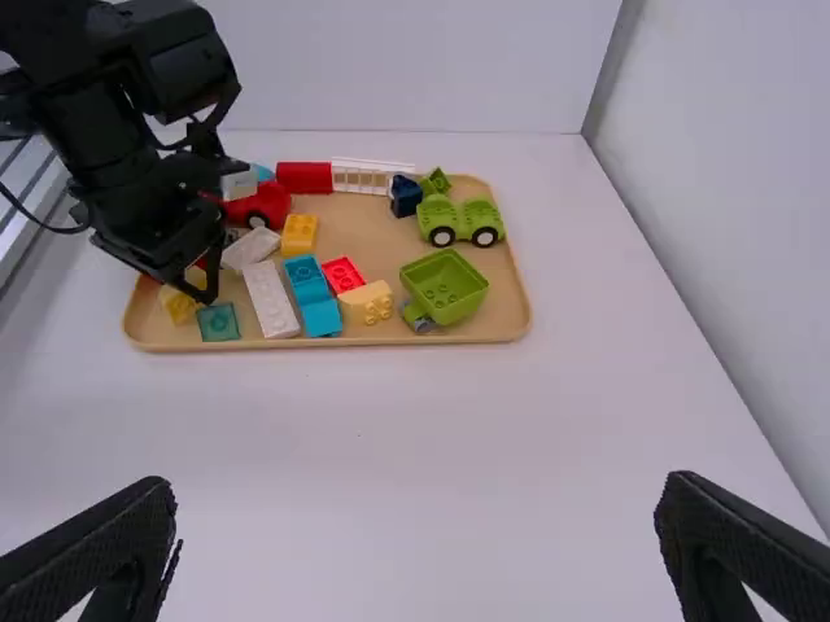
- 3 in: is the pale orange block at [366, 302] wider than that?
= no
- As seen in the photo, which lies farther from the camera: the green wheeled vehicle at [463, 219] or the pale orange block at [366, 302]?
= green wheeled vehicle
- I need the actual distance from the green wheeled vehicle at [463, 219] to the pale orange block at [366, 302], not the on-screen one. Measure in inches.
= 6.9
